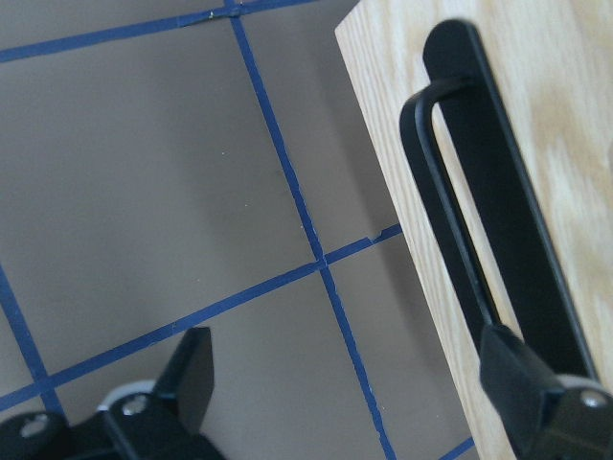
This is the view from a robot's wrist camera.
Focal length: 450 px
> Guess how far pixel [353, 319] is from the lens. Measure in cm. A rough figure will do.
Roughly 42 centimeters
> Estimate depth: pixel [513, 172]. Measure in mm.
Roughly 208 millimeters
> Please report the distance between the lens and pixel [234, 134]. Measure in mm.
Roughly 388 millimeters
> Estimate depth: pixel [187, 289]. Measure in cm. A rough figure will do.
Roughly 37 centimeters
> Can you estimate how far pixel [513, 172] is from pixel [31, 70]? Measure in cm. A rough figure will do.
Roughly 34 centimeters
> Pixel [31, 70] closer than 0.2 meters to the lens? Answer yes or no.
No
